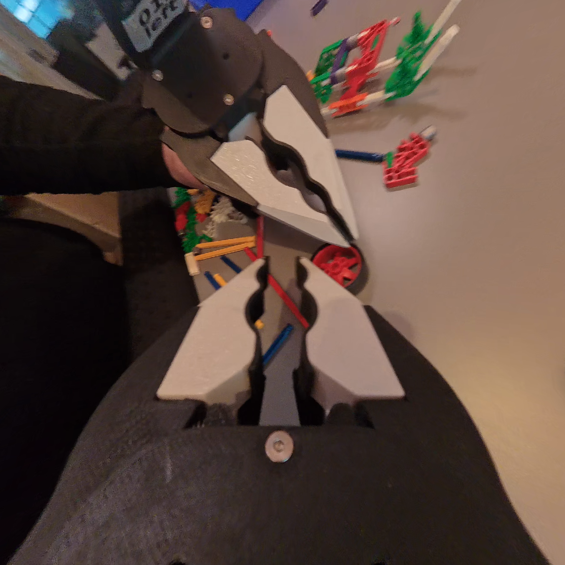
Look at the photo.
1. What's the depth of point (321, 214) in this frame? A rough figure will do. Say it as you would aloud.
six inches
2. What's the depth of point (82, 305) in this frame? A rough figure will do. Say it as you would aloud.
ten inches
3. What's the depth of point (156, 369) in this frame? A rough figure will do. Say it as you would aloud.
three inches
